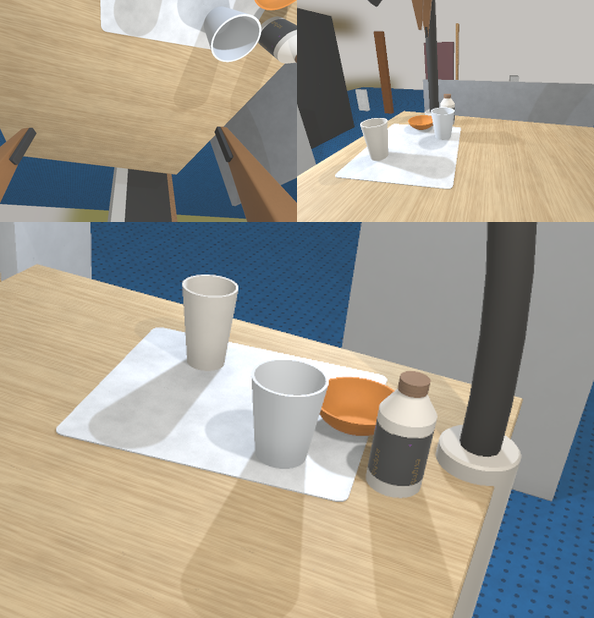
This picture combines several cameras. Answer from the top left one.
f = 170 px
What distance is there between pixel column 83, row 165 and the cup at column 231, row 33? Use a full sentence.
The real-world distance between pixel column 83, row 165 and the cup at column 231, row 33 is approximately 2521 mm.

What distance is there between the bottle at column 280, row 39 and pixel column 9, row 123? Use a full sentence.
The real-world distance between the bottle at column 280, row 39 and pixel column 9, row 123 is approximately 754 mm.

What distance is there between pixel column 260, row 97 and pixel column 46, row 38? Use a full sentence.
The real-world distance between pixel column 260, row 97 and pixel column 46, row 38 is approximately 887 mm.

